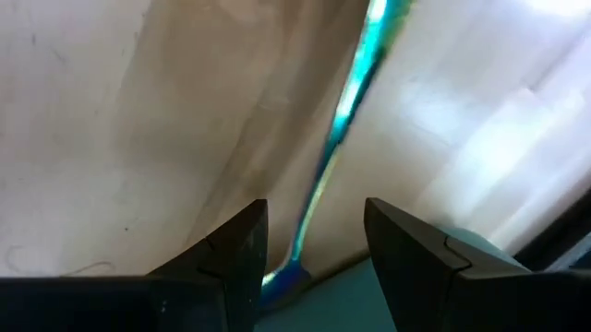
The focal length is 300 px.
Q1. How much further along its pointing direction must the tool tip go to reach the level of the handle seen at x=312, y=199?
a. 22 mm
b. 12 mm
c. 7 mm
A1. a

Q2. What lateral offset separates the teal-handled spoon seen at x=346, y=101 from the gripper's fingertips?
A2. Right by 9 mm.

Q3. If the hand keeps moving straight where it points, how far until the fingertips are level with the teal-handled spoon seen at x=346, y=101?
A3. 15 mm.

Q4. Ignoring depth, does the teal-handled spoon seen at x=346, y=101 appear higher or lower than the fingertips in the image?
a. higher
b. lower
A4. a

